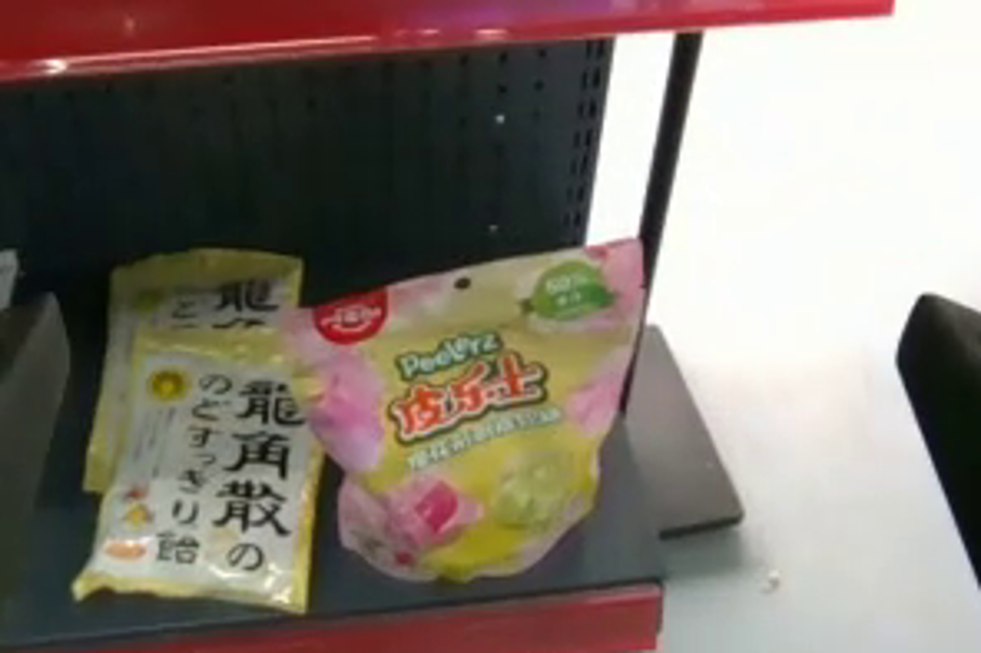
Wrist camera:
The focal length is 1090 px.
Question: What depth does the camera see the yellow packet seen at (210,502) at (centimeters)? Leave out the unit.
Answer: 63.8

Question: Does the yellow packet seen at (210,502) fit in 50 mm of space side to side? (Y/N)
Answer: N

